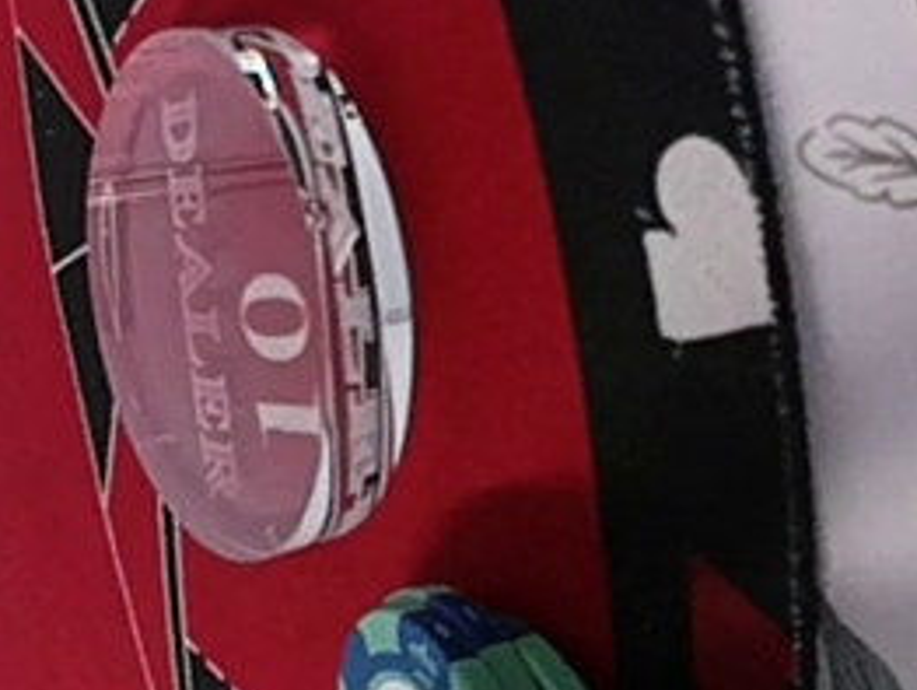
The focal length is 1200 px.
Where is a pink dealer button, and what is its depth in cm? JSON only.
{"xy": [239, 288], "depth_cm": 12.4}
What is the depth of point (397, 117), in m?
0.111
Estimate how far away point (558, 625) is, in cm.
10.3
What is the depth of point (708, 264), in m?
0.086
